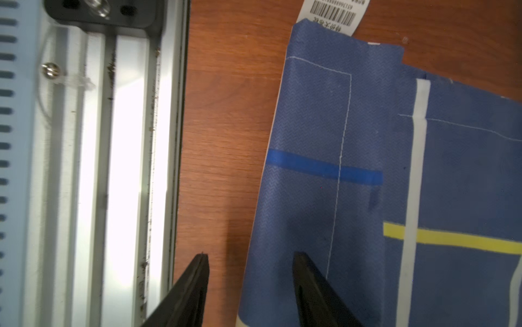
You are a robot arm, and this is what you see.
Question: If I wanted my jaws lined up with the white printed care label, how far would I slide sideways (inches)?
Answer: 2.3in right

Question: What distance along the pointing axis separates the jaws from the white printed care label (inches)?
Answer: 3.8in

